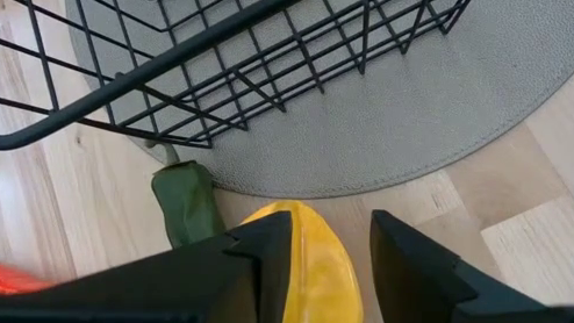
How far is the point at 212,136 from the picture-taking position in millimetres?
245

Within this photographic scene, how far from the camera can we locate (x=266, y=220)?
9.8cm

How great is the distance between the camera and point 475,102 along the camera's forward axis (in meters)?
0.207

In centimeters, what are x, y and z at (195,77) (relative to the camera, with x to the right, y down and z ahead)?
(-6.1, -5.6, 25.5)

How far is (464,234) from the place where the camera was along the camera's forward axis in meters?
0.196

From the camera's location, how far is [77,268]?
25.5 centimetres

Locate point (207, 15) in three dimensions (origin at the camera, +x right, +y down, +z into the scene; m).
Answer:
(-0.055, -0.100, 0.261)

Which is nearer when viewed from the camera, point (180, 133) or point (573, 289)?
point (573, 289)

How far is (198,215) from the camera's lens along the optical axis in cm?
20.2

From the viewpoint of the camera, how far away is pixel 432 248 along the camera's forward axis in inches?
3.21

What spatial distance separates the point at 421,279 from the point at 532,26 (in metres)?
0.201

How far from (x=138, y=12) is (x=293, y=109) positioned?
0.464 feet

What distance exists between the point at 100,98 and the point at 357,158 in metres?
0.144

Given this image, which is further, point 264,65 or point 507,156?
point 264,65

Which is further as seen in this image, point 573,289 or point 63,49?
point 63,49

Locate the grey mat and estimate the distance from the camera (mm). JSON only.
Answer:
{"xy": [478, 109], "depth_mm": 205}

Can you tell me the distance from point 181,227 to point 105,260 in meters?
0.086

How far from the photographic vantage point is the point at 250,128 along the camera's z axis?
0.786 feet
